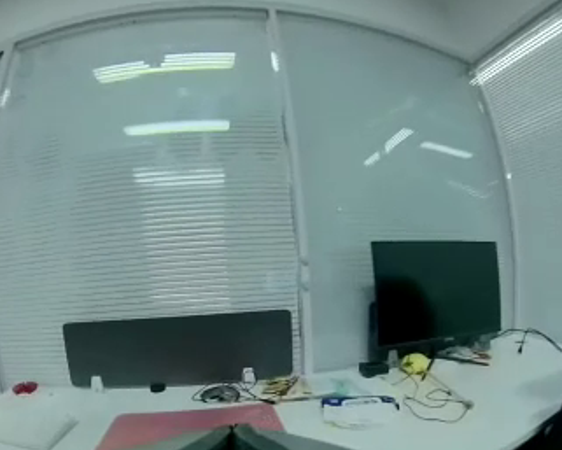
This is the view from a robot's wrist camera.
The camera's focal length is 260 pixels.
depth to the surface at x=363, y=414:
50.6 cm.
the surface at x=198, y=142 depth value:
94.8 cm.
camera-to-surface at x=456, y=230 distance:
116.7 cm.
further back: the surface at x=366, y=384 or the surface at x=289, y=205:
The surface at x=289, y=205.
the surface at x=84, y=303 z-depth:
72.3 cm.
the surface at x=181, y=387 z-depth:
70.4 cm.
